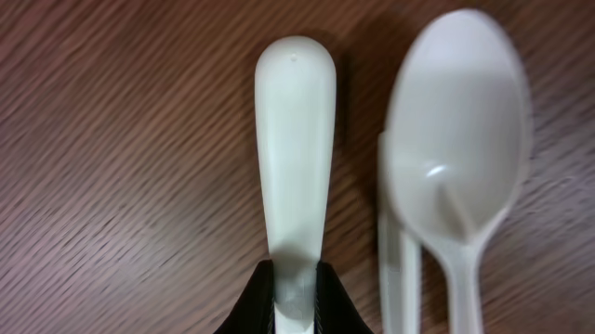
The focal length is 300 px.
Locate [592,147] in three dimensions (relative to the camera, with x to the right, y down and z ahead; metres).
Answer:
(0.087, -0.006, 0.087)

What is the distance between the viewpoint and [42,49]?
0.090 m

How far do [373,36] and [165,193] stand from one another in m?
0.079

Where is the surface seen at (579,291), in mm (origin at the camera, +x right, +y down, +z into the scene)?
(91, 40, 96)

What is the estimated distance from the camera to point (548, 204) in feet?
0.298

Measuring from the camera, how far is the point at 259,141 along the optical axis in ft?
0.291

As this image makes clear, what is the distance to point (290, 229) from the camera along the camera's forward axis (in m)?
0.092

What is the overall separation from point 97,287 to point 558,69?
0.526 feet

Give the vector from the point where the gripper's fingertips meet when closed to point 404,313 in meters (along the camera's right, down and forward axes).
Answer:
(0.037, 0.014, 0.005)

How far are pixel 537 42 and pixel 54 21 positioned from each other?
0.454 ft

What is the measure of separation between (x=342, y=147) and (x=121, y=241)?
80 millimetres

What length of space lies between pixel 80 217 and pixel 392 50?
0.367ft

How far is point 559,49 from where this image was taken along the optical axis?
83 mm

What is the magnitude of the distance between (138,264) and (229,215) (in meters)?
0.037

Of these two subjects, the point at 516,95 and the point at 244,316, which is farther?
the point at 516,95

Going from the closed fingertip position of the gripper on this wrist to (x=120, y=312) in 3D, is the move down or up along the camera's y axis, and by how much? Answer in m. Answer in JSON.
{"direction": "down", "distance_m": 0.017}

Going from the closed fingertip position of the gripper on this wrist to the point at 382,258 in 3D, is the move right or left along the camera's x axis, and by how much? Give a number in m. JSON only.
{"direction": "right", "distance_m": 0.028}

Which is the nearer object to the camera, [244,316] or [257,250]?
[244,316]

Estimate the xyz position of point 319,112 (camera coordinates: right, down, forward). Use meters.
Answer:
(0.007, -0.015, 0.085)

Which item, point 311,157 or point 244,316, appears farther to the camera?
point 311,157

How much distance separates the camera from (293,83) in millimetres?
82

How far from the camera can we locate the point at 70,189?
9.8cm

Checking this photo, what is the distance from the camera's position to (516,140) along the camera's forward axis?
0.082 meters

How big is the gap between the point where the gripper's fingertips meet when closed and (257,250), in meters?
0.015

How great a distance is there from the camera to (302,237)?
0.092 metres
